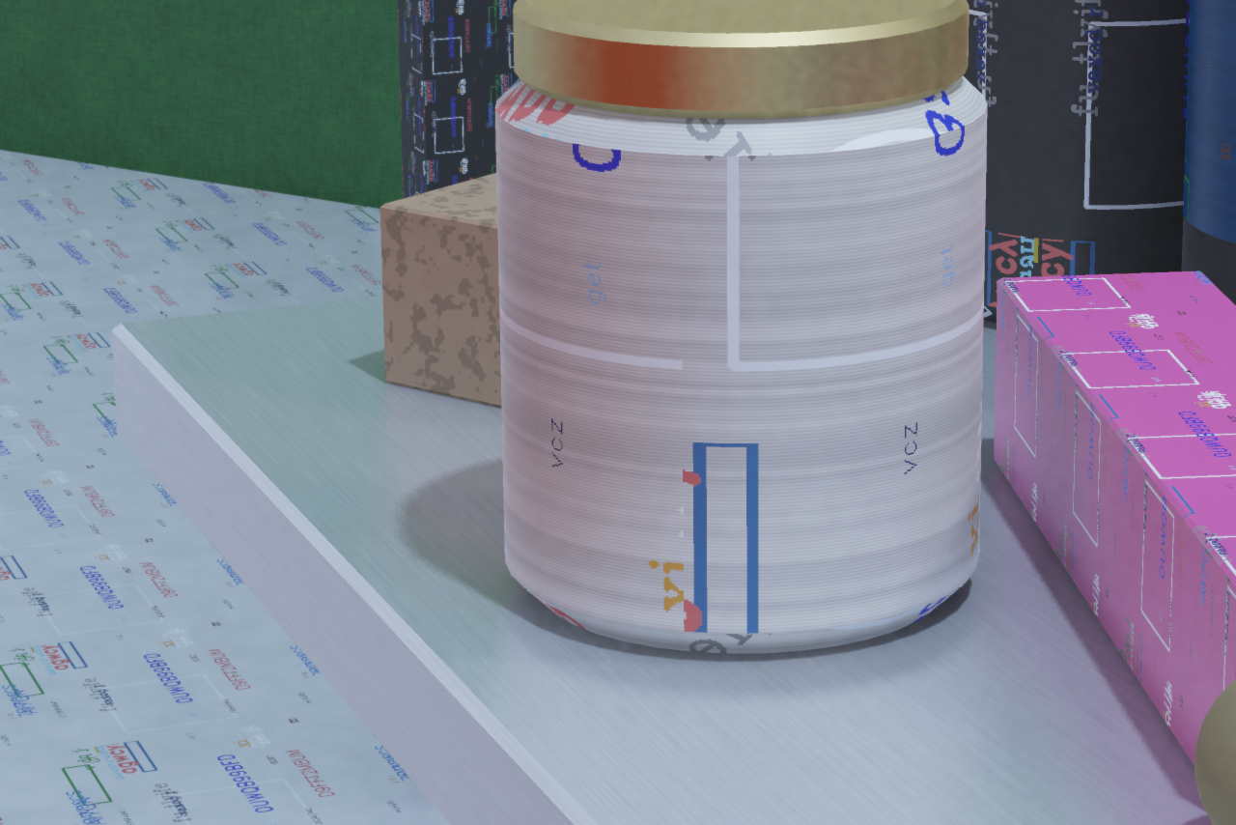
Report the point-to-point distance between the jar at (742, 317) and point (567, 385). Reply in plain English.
Around 37 millimeters, point to point.
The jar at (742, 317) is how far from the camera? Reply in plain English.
The jar at (742, 317) sits about 622 millimeters away.
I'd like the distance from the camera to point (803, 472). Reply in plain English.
Its depth is about 631 millimeters.
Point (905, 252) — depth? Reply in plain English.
Approximately 629 millimeters.
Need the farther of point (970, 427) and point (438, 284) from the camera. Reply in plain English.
Point (438, 284) is more distant.
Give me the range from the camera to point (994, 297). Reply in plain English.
Its depth is about 851 millimeters.
